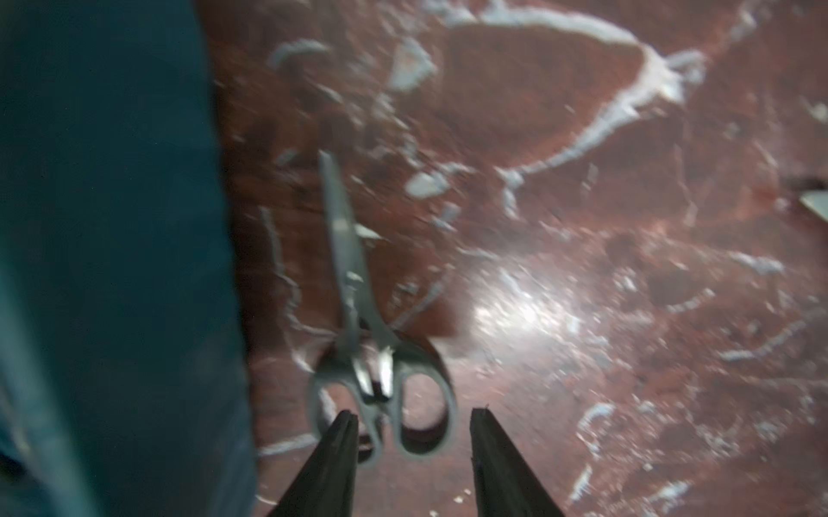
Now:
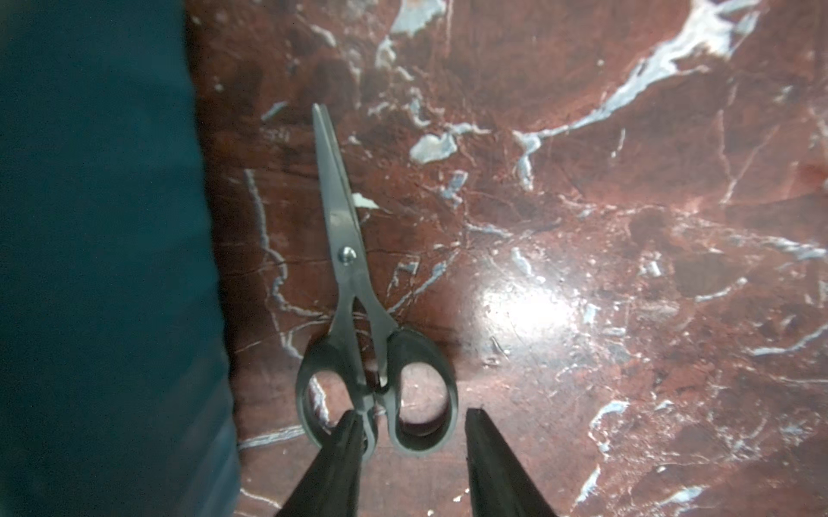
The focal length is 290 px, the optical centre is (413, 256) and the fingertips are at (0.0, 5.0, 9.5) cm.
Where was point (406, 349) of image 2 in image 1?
[407, 361]
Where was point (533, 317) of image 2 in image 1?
[521, 329]
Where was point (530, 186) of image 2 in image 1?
[513, 215]
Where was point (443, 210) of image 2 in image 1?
[437, 238]
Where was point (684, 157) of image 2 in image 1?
[648, 186]
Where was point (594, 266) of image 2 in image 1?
[575, 283]
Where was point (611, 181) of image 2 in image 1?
[585, 209]
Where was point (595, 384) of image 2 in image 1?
[582, 389]
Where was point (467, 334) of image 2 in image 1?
[462, 346]
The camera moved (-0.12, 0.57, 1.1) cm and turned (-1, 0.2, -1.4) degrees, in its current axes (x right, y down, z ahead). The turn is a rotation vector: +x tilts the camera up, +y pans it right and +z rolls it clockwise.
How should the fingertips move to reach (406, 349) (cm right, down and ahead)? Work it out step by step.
In image 1: (407, 361)
Lens distortion: small
Corrected for the turn = (407, 361) rotated by (1, -0.2, 1.4) degrees = (404, 355)
Shift in y = 355 - 349 = 6 px, too small to triangulate
Depth ~ 9.9 cm
Right of the camera ~ -0.2 cm
Down from the camera ~ 3.0 cm
Offset = (right, down, depth) - fingertips = (-0.2, 3.0, 9.9) - (0.0, 5.0, 9.5) = (-0.2, -2.0, 0.4) cm
Would the fingertips close on that exact spot? maybe
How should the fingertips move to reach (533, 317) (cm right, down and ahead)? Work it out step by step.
In image 1: (521, 329)
Lens distortion: small
Corrected for the turn = (521, 329) rotated by (1, -0.2, 1.4) degrees = (518, 326)
Shift in x = 518 - 533 = -15 px
Pixels from centre = 518 - 413 = 105 px
Depth = (focal length * move right - pixels from centre * move ahead) / shift = (290 * (-0.12) - 105 * 1.1) / (-15) = (-34.8 - 115.5) / (-15) = -150.3 / (-15) = 10.0 cm
Right of the camera = (x - centre x) * depth / focal length = (533 - 413) * 10.0 / 290 = 4.1 cm
Down from the camera = (y - centre y) * depth / focal length = (317 - 256) * 10.0 / 290 = 2.1 cm
Offset = (right, down, depth) - fingertips = (4.1, 2.1, 10.0) - (0.0, 5.0, 9.5) = (4.1, -2.9, 0.5) cm
Would the fingertips close on that exact spot? no
